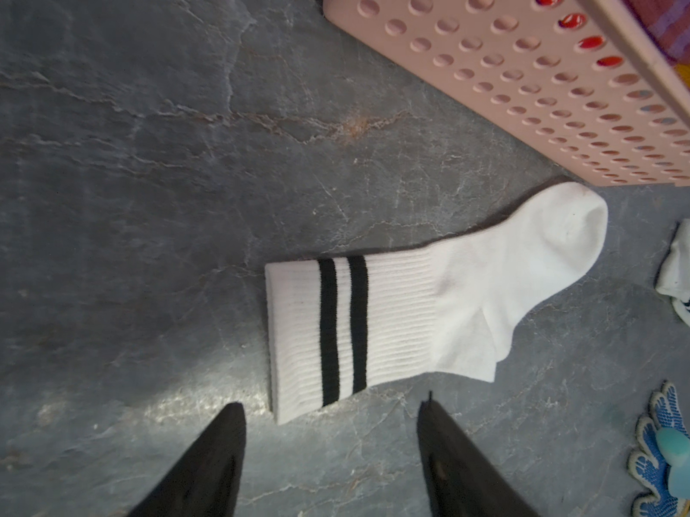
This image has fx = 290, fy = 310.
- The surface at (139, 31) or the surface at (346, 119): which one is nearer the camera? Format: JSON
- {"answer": "surface at (139, 31)"}
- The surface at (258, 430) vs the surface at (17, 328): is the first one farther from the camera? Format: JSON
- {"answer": true}
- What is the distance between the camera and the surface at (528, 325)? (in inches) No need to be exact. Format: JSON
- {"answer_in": 10}
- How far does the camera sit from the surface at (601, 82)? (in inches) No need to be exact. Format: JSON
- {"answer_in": 5}
